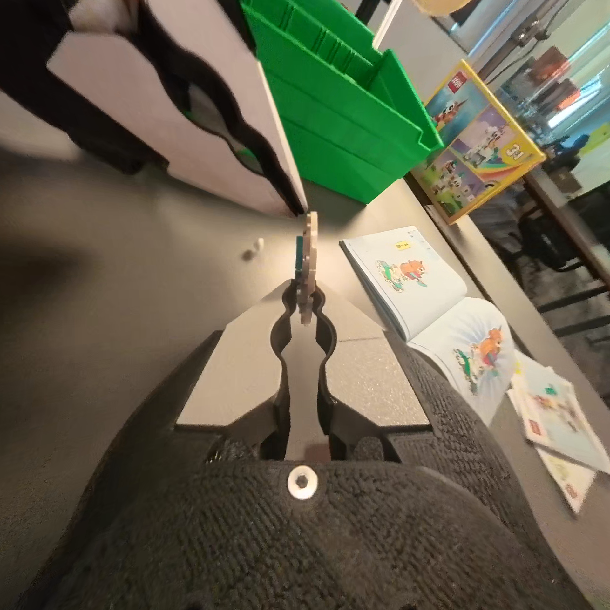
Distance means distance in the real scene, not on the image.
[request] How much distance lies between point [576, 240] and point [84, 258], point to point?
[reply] Just about 92.6 inches.
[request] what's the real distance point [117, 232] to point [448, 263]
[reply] My estimate is 16.0 inches.
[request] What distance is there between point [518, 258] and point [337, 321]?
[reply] They're about 131.4 inches apart.
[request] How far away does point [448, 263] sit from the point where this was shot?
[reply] Looks like 15.3 inches.
